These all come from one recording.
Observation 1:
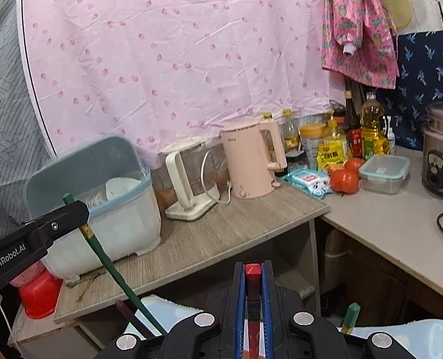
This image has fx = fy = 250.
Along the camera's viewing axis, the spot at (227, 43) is 81.4 centimetres out.
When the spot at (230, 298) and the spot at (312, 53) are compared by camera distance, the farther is the spot at (312, 53).
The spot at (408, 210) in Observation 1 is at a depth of 53.6 centimetres.
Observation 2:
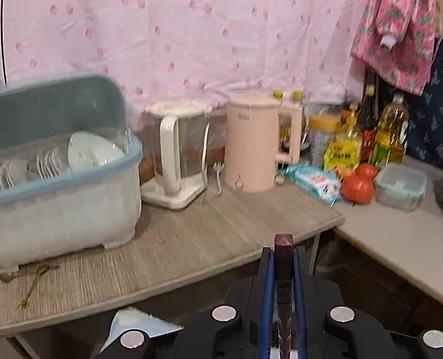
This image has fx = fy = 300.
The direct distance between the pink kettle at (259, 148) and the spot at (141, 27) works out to 41.7 centimetres.
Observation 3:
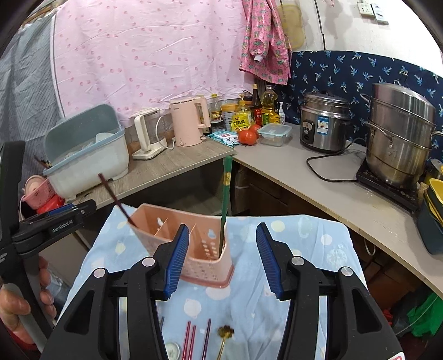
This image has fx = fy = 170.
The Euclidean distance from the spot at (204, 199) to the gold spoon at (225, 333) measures 83.2 centimetres.
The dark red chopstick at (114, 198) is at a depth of 26.2 centimetres.
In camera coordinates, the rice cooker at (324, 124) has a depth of 60.6 centimetres.
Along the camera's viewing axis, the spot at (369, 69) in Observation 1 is 85.3 centimetres out.
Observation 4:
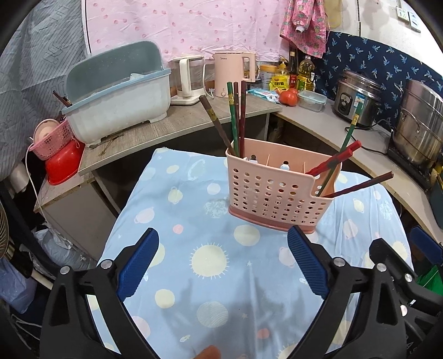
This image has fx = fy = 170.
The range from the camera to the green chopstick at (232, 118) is 26.5 centimetres.
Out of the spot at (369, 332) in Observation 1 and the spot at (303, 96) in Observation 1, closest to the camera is the spot at (369, 332) in Observation 1.
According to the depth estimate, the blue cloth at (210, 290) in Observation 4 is 23.1 centimetres from the camera.
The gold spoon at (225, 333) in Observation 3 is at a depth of 20.7 centimetres.
